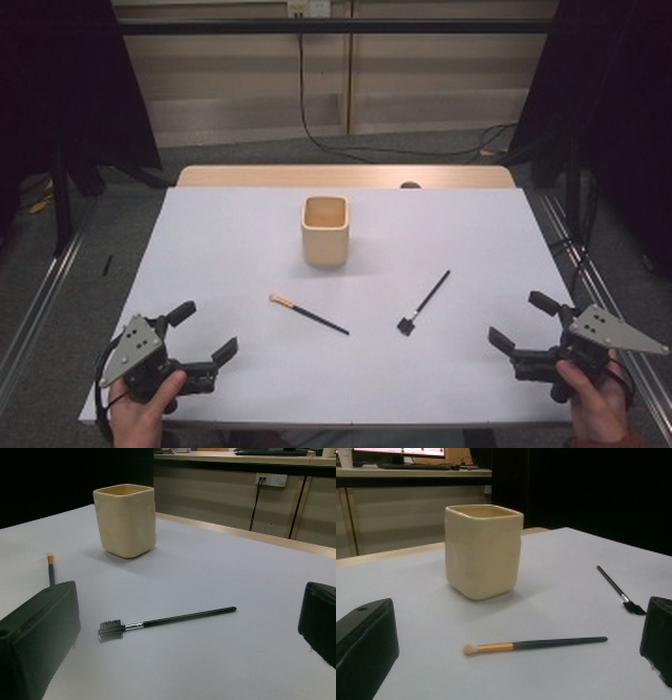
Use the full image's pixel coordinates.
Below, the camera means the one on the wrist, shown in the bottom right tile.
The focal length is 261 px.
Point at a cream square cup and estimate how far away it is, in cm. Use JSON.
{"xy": [482, 550], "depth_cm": 30.4}
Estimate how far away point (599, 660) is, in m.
0.259
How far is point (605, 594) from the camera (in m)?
0.389
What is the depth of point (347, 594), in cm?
34.3
